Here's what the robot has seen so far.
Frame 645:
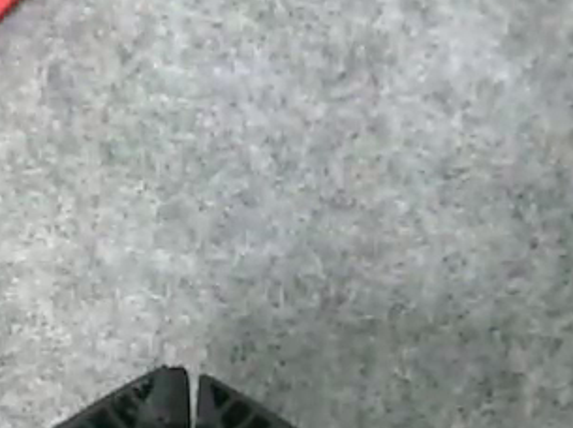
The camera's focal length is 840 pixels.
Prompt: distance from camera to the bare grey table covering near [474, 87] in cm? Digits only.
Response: 14.1

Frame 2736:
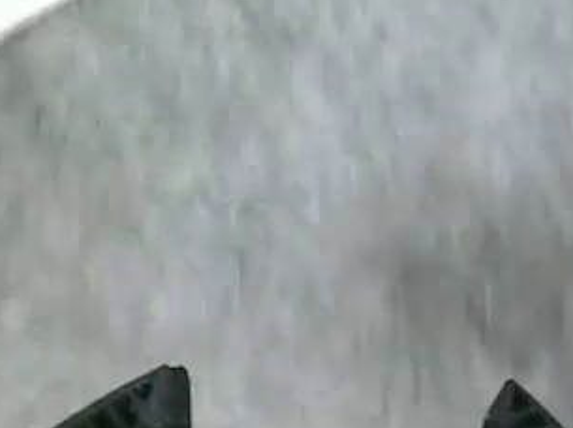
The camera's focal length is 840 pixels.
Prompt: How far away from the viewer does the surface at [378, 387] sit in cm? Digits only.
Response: 20.2

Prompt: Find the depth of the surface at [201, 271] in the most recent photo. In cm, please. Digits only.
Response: 19.1

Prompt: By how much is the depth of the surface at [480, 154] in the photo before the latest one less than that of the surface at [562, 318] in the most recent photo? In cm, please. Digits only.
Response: 6.3

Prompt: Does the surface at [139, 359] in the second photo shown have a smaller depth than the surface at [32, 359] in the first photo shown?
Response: nope

